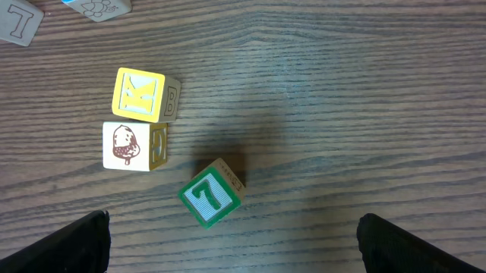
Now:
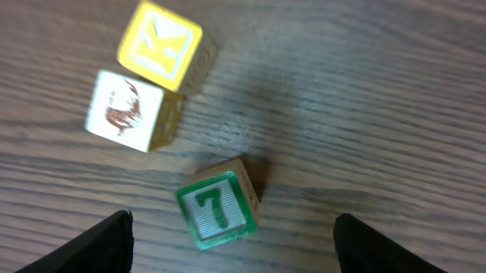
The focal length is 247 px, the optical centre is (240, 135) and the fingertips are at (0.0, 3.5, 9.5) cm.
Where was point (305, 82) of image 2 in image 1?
[251, 88]
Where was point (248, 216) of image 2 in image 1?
[232, 195]
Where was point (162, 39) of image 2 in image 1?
[138, 90]
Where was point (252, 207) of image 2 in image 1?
[235, 188]
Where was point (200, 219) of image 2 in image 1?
[200, 207]
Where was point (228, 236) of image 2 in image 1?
[223, 214]
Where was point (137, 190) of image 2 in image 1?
[152, 204]
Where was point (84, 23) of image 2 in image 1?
[79, 91]
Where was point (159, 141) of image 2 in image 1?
[157, 161]
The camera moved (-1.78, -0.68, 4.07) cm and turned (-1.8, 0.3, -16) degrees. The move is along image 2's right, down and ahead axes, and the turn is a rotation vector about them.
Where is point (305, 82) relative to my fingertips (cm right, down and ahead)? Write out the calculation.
Match in image 1: (251, 88)
Lens distortion: small
Corrected for the turn = (251, 88) rotated by (1.8, -0.3, 16) degrees = (263, 85)
Disparity in x = 263 - 305 = -42 px
Pixels from centre = 263 - 240 = 23 px
Depth = (focal length × move right - pixels from centre × move ahead) / disparity = (247 × (-1.78) - 23 × 4.07) / (-42) = (-439.66 - 93.61) / (-42) = -533.27 / (-42) = 12.7 cm
Right of the camera = (x - centre x) × depth / focal length = (305 - 240) × 12.7 / 247 = 3.3 cm
Down from the camera = (y - centre y) × depth / focal length = (82 - 135) × 12.7 / 247 = -2.7 cm
From the fingertips = (right, down, depth) - fingertips = (3.3, -2.7, 12.7) - (0.0, 3.5, 9.5) = (3.3, -6.2, 3.2) cm
Between the fingers? no
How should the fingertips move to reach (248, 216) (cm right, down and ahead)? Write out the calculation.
Match in image 1: (232, 195)
Lens distortion: small
Corrected for the turn = (232, 195) rotated by (1.8, -0.3, 16) degrees = (216, 182)
Disparity in y = 182 - 216 = -34 px
Pixels from centre = 182 - 135 = 47 px
Depth = (focal length × move down - pixels from centre × move ahead) / disparity = (247 × (-0.68) - 47 × 4.07) / (-34) = (-167.96 - 191.29) / (-34) = -359.25 / (-34) = 10.6 cm
Right of the camera = (x - centre x) × depth / focal length = (248 - 240) × 10.6 / 247 = 0.3 cm
Down from the camera = (y - centre y) × depth / focal length = (216 - 135) × 10.6 / 247 = 3.5 cm
From the fingertips = (right, down, depth) - fingertips = (0.3, 3.5, 10.6) - (0.0, 3.5, 9.5) = (0.3, 0.0, 1.1) cm
Between the fingers? maybe
